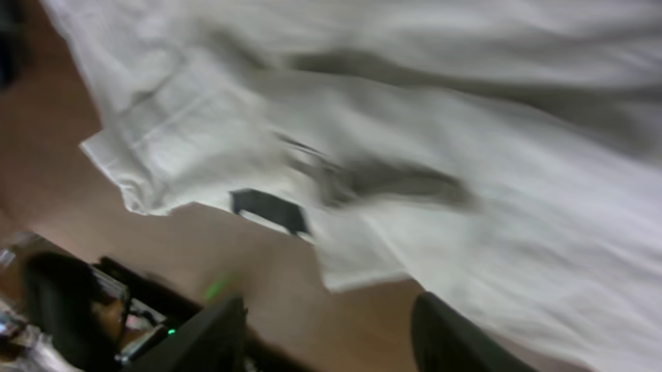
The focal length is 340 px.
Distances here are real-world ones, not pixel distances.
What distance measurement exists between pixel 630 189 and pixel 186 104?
0.737 ft

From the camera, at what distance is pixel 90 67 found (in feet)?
0.788

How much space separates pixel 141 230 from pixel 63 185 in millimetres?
147

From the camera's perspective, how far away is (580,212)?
0.418 ft

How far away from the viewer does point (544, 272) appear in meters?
0.155

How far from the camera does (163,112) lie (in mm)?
225

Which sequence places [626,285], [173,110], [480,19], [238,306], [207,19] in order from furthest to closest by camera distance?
[173,110], [207,19], [626,285], [480,19], [238,306]

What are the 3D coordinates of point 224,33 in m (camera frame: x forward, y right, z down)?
(0.169, -0.052, -0.077)

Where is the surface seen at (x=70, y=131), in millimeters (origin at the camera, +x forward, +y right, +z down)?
(351, -272, -56)

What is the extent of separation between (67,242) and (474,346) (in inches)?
28.22

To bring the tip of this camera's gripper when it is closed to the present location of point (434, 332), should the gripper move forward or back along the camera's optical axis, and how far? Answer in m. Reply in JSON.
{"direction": "back", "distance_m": 0.020}

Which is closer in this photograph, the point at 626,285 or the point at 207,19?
the point at 626,285

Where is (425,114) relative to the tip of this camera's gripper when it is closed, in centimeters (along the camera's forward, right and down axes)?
(3.6, 3.8, -6.2)

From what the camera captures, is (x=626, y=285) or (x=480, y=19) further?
(x=626, y=285)

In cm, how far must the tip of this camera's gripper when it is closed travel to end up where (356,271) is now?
11.8

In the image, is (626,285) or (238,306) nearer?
(238,306)

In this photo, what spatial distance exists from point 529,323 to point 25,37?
0.445 m

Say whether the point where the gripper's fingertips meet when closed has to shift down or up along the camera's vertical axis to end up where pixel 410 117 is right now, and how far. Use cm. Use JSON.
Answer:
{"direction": "up", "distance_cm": 6.2}

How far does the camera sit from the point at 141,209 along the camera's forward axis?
10.32 inches

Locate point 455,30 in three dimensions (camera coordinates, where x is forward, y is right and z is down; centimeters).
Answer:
(12.2, 4.7, -5.7)

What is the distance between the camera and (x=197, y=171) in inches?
9.33

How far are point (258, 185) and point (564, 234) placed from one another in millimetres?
165

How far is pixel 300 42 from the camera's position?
14.9cm

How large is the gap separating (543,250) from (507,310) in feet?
0.169

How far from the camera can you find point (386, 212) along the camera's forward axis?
0.164 meters

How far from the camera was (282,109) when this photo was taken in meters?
0.156

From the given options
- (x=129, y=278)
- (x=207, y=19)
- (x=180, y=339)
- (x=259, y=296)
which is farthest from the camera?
(x=129, y=278)
